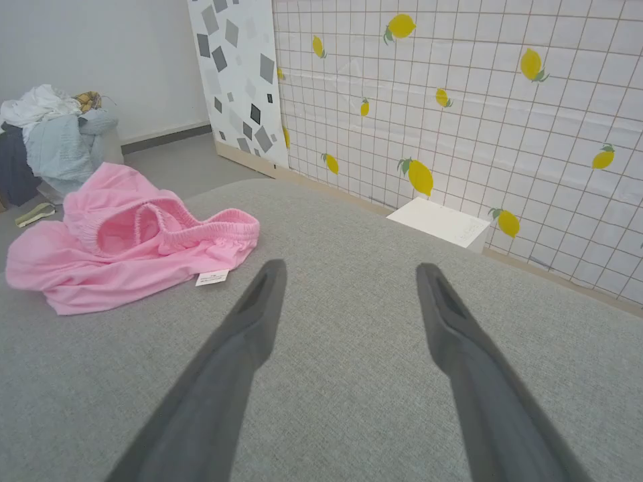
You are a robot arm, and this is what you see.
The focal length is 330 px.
Is the garment seen at column 124, row 248 more in the foreground than the lemon-patterned grid wall seen at column 513, row 100? Reply YES or NO.
Answer: YES
What's nearer the camera in this picture, pixel column 416, row 99 or pixel column 343, row 142?
Answer: pixel column 416, row 99
Which is closest to the camera between pixel column 381, row 99 and pixel column 259, row 408?
Answer: pixel column 259, row 408
